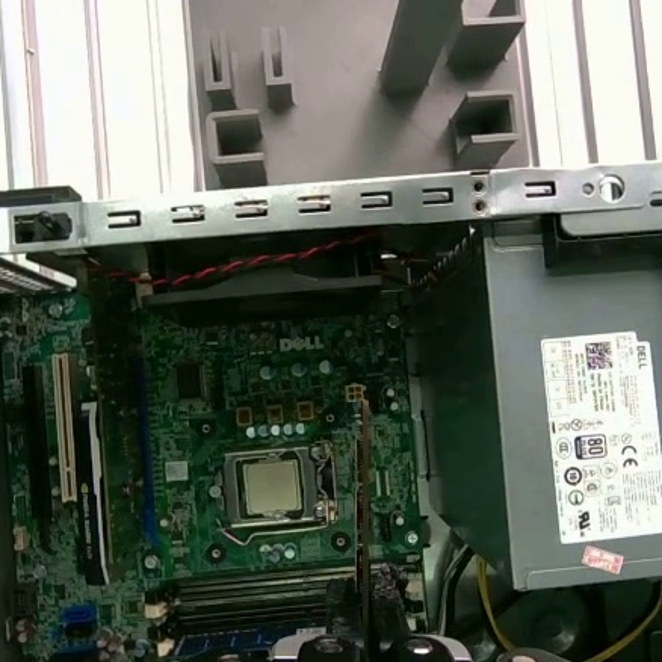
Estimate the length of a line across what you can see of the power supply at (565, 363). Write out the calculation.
Real size ≈ 13.2 cm
Edge pixels: (558, 230), (578, 584)
Apparent size = √((578 - 558)² + (584 - 230)²) = 355 px
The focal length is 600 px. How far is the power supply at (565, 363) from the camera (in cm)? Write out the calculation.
Distance = focal length × real size / apparent size = 600 × 13.2 / 355 = 22.3 cm
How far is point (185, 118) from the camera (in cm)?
37.7
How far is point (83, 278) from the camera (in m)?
0.294
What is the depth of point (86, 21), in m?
0.378
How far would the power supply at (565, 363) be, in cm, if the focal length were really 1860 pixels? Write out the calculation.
Distance = focal length × real size / apparent size = 1860 × 13.2 / 355 = 69.2 cm
